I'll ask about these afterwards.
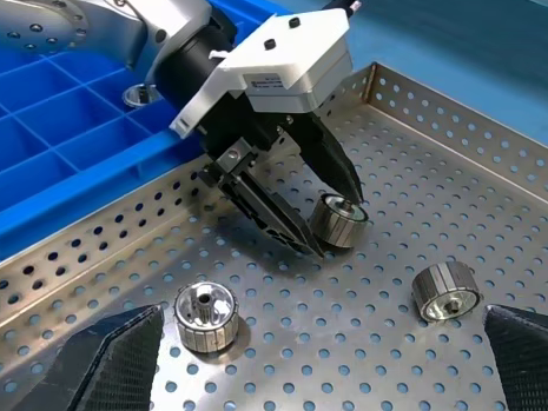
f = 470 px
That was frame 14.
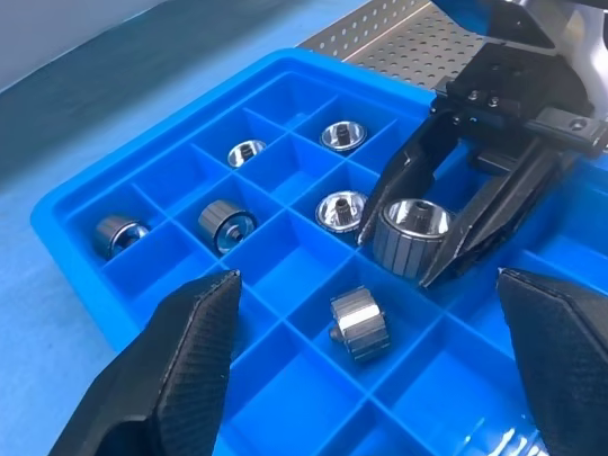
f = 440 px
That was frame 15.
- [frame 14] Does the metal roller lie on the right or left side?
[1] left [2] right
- [2] right
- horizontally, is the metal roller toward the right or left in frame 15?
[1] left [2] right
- [2] right
